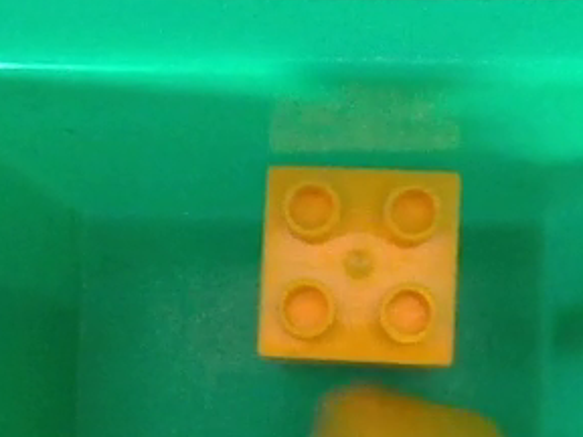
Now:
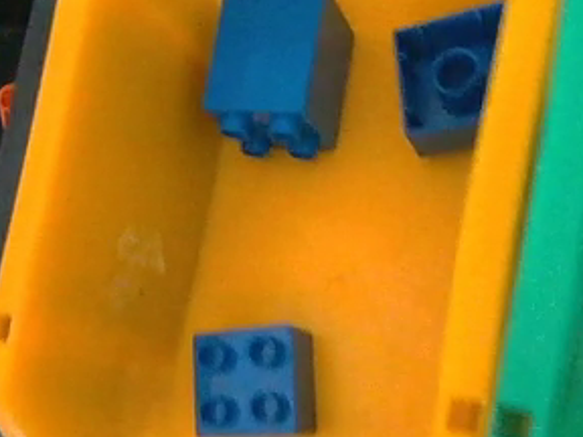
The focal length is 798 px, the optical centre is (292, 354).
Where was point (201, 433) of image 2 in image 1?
out of view
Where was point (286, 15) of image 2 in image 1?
out of view
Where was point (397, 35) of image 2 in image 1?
out of view
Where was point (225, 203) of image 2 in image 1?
out of view
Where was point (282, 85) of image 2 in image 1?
out of view
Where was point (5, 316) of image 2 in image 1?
out of view
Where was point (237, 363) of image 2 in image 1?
out of view
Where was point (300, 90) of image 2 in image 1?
out of view
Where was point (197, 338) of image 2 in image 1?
out of view
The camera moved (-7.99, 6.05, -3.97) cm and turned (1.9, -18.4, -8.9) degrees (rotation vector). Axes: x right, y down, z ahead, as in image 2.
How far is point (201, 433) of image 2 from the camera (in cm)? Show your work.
Same point in image 1: out of view, so can't triangulate
Estimated depth ≈ 23.1 cm
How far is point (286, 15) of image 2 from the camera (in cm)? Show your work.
Same point in image 1: out of view, so can't triangulate
Estimated depth ≈ 22.3 cm
